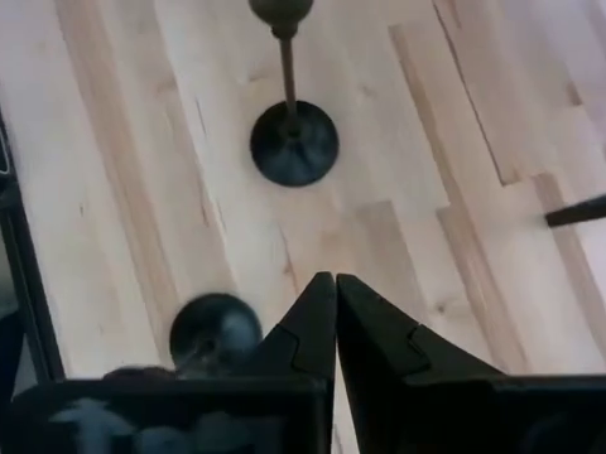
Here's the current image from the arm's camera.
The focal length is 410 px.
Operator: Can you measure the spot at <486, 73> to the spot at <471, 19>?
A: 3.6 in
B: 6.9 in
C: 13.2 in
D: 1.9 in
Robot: D
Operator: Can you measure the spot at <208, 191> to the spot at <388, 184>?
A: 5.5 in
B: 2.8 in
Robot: A
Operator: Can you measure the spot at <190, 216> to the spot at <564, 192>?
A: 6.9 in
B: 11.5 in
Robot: B
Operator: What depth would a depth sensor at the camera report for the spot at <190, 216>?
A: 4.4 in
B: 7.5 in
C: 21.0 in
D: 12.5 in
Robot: D
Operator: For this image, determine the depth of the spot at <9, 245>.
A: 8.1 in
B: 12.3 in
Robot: B
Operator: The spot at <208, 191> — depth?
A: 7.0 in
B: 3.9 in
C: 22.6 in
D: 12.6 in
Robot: D
